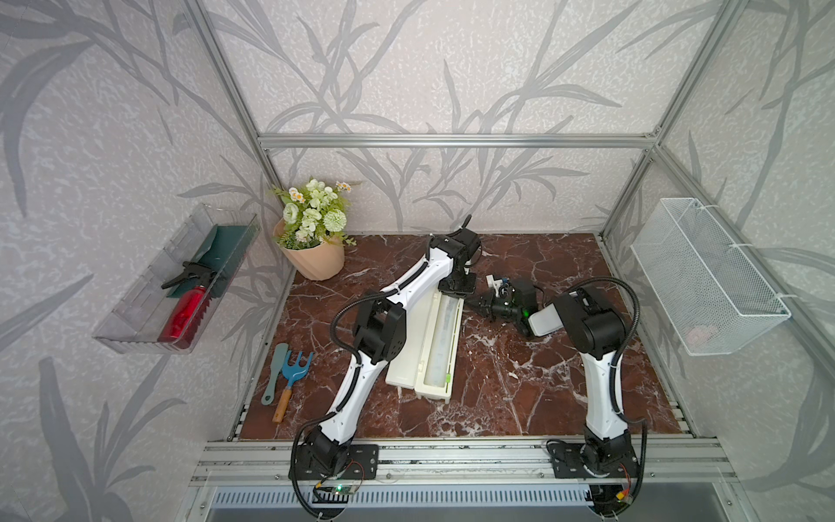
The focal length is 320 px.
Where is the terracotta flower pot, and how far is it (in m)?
(327, 258), 0.971 m
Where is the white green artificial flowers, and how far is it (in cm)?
(326, 205), 88.7 cm
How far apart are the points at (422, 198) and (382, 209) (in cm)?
15.7
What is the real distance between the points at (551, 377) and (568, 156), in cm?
68.6
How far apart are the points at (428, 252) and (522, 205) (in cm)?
62.1
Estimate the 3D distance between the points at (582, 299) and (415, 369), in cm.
43.6
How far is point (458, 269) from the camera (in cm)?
76.1
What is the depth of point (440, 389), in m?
0.79
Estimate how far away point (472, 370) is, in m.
0.90
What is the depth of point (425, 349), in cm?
85.8
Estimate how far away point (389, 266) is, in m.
1.14
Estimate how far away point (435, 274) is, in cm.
68.2
